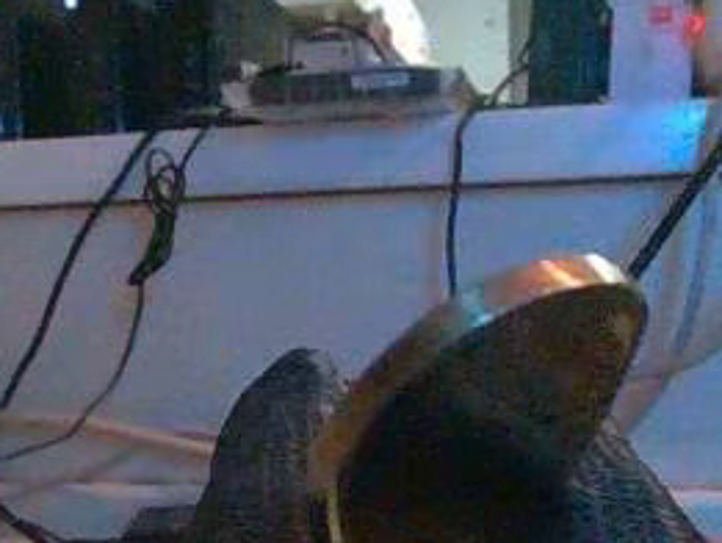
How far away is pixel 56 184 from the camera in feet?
2.006

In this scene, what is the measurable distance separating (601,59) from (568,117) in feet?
0.269

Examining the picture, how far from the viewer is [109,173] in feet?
1.977

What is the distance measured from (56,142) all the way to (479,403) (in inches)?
22.42

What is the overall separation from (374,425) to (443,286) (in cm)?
50.2

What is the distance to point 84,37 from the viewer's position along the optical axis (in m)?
0.679

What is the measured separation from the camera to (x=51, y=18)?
0.703 metres

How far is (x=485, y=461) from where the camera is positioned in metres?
0.076

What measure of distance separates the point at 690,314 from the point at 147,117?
33.8 centimetres

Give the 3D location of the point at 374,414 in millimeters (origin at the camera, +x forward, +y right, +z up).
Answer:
(73, 1, -9)

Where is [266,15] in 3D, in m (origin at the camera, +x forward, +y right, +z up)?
(0.751, -0.064, 0.169)

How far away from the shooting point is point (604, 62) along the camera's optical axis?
617mm

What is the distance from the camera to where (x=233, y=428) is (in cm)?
8.5

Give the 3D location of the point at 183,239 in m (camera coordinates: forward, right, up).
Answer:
(0.605, -0.098, 0.017)

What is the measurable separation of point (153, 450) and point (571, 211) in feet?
0.852

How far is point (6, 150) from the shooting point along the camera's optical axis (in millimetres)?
617

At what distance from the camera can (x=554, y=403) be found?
0.243ft

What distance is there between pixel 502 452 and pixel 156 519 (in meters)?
0.528
